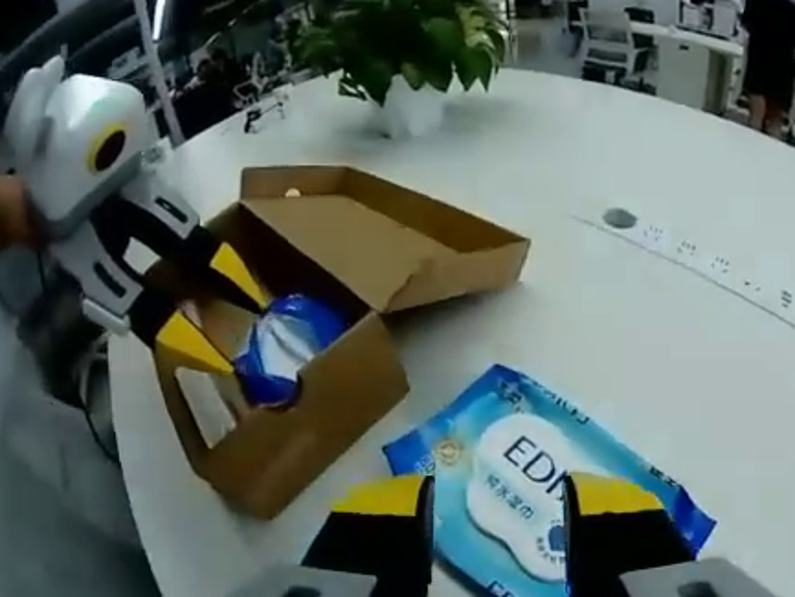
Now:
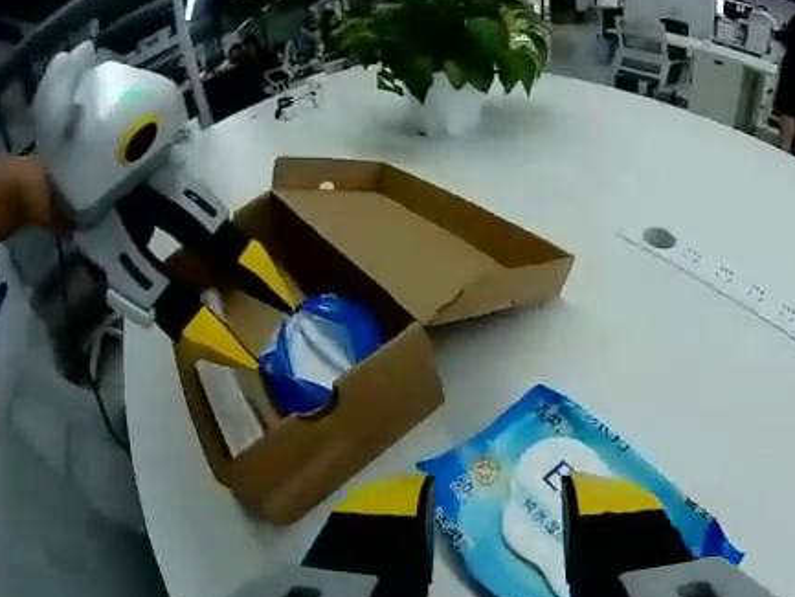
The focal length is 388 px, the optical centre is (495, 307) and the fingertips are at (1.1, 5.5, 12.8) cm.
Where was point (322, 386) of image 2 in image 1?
[288, 379]
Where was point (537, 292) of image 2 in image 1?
[495, 278]
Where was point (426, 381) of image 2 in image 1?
[389, 369]
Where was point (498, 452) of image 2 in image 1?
[460, 432]
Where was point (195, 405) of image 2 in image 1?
[175, 407]
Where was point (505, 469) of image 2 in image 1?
[468, 448]
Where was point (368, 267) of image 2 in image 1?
[331, 266]
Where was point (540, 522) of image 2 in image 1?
[503, 497]
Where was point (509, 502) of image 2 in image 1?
[472, 480]
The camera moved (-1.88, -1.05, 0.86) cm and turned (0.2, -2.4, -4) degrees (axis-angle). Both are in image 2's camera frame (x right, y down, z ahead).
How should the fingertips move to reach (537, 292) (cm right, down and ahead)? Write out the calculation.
In image 1: (495, 278)
Lens distortion: small
Corrected for the turn = (495, 278) rotated by (-0.2, 2.4, 4) degrees = (513, 280)
Disparity in x = 513 - 537 = -24 px
Pixels from centre = 513 - 495 = 18 px
Depth = (focal length * move right - pixels from centre * move ahead) / disparity = (388 * (-1.88) - 18 * 0.86) / (-24) = (-729.44 - 15.48) / (-24) = -744.92 / (-24) = 31.0 cm
Right of the camera = (x - centre x) * depth / focal length = (537 - 495) * 31.0 / 388 = 3.4 cm
Down from the camera = (y - centre y) * depth / focal length = (292 - 307) * 31.0 / 388 = -1.2 cm
Offset = (right, down, depth) - fingertips = (3.4, -1.2, 31.0) - (1.1, 5.5, 12.8) = (2.3, -6.7, 18.2) cm
If I closed now, would that point be between the fingertips? no
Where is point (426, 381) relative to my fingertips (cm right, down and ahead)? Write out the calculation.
In image 1: (389, 369)
Lens distortion: too large to triangulate
Depth: about 25.0 cm
Right of the camera = (x - centre x) * depth / focal length = (426 - 495) * 25.0 / 388 = -4.4 cm
Down from the camera = (y - centre y) * depth / focal length = (381 - 307) * 25.0 / 388 = 4.8 cm
Offset = (right, down, depth) - fingertips = (-4.4, 4.8, 25.0) - (1.1, 5.5, 12.8) = (-5.5, -0.7, 12.2) cm
If I closed now, would that point be between the fingertips? no
